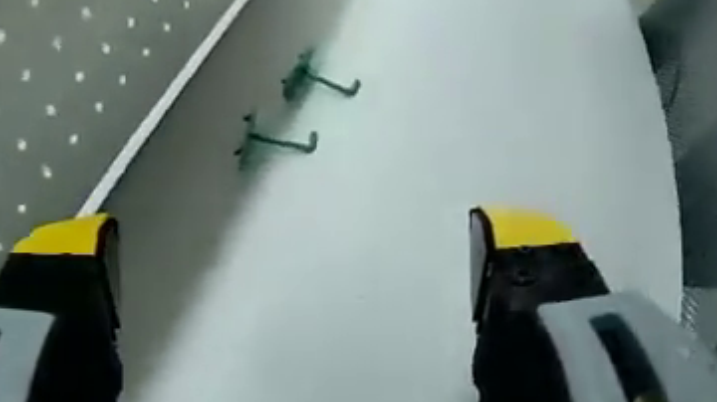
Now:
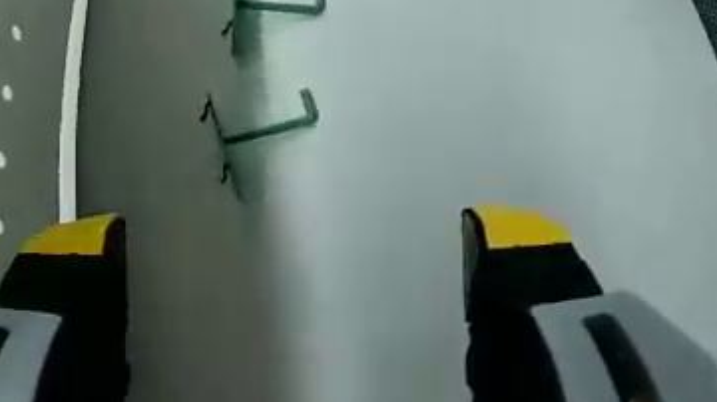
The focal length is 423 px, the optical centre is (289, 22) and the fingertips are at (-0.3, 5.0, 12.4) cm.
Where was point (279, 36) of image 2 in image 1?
[318, 99]
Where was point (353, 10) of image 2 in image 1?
[378, 101]
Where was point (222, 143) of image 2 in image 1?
[248, 135]
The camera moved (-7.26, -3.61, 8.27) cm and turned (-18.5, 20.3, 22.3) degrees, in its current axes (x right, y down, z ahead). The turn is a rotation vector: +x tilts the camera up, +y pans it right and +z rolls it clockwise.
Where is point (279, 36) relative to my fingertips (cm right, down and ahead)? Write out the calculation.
Same point in image 1: (318, 99)
Lens distortion: small
Without the rotation = (318, 99) rotated by (18.5, -20.3, -22.3) degrees = (169, -24)
Disparity in x = 169 − 279 = -110 px
Pixels from centre = 169 − 289 = -120 px
Depth = (focal length × move right − pixels from centre × move ahead) / disparity = (423 × (-7.26) − (-120) × 8.27) / (-110) = (-3070.98 − (-992.4)) / (-110) = -2078.58 / (-110) = 18.9 cm
Right of the camera = (x − centre x) × depth / focal length = (279 − 289) × 18.9 / 423 = -0.4 cm
Down from the camera = (y − centre y) × depth / focal length = (36 − 22) × 18.9 / 423 = 0.6 cm
Offset = (right, down, depth) − fingertips = (-0.4, 0.6, 18.9) − (-0.3, 5.0, 12.4) = (-0.1, -4.4, 6.5) cm
Would closing now pinch that exact spot? no
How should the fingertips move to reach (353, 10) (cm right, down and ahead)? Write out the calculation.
Same point in image 1: (378, 101)
Lens distortion: small
Without the rotation = (378, 101) rotated by (18.5, -20.3, -22.3) degrees = (225, -45)
Disparity in x = 225 − 353 = -128 px
Pixels from centre = 225 − 289 = -64 px
Depth = (focal length × move right − pixels from centre × move ahead) / disparity = (423 × (-7.26) − (-64) × 8.27) / (-128) = (-3070.98 − (-529.28)) / (-128) = -2541.7 / (-128) = 19.9 cm
Right of the camera = (x − centre x) × depth / focal length = (353 − 289) × 19.9 / 423 = 3.0 cm
Down from the camera = (y − centre y) × depth / focal length = (10 − 22) × 19.9 / 423 = -0.6 cm
Offset = (right, down, depth) − fingertips = (3.0, -0.6, 19.9) − (-0.3, 5.0, 12.4) = (3.3, -5.6, 7.5) cm
Would closing now pinch that exact spot? no
